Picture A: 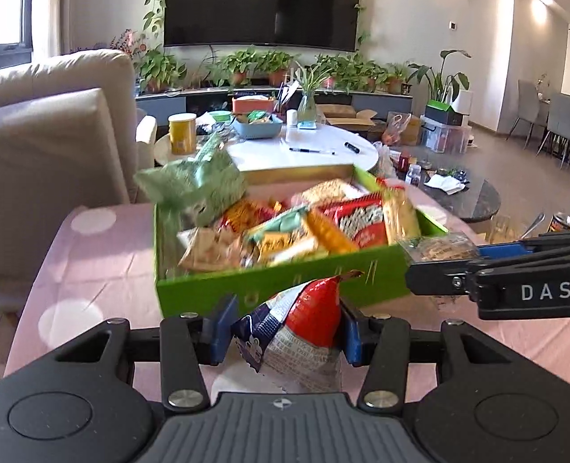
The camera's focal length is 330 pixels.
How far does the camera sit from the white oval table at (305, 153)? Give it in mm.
1033 mm
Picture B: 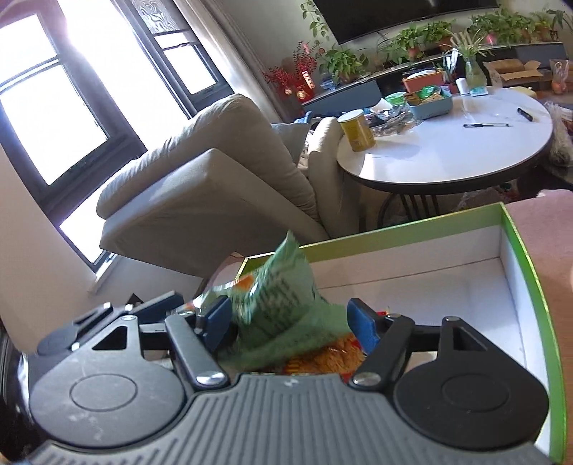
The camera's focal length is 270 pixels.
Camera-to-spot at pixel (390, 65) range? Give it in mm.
1765 mm
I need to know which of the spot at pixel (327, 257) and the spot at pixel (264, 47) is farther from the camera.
The spot at pixel (264, 47)
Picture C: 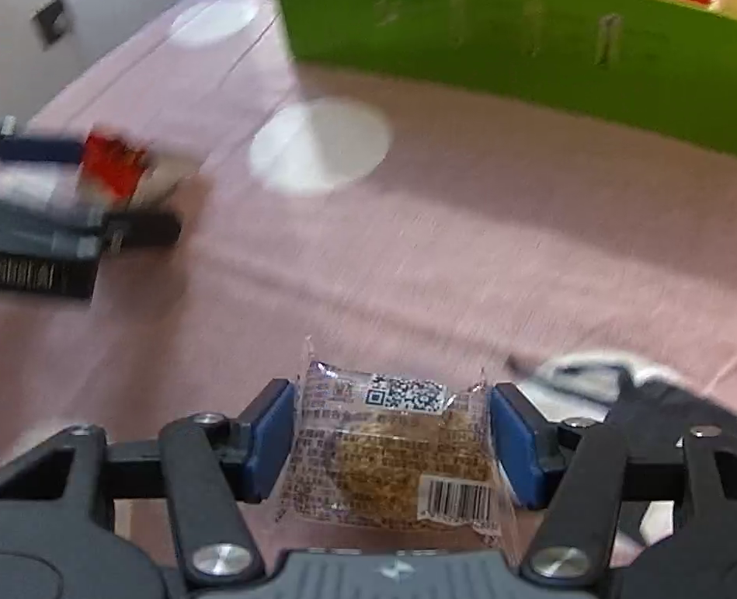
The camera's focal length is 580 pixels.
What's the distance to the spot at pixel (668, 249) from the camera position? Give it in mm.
202 mm
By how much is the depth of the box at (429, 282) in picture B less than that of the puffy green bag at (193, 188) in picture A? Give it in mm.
89 mm
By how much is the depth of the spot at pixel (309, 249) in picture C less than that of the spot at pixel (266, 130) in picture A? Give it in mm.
898 mm
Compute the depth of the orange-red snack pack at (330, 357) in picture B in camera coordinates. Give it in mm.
151 mm
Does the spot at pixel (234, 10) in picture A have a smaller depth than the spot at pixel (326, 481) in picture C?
Nope
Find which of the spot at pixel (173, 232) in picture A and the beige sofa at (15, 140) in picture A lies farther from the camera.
The beige sofa at (15, 140) in picture A
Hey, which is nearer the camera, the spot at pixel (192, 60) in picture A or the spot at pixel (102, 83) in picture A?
The spot at pixel (102, 83) in picture A
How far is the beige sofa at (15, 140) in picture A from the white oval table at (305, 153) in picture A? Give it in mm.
819 mm
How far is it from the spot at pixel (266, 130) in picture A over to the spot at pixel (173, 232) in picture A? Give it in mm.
879 mm
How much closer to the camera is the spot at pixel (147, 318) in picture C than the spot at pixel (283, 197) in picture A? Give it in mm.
221 mm
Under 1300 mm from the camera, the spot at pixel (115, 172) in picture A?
Yep
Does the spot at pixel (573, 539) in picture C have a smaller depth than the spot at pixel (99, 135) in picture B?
Yep
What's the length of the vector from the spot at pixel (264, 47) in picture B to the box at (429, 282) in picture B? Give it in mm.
2489 mm
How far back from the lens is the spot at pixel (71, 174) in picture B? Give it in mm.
870 mm
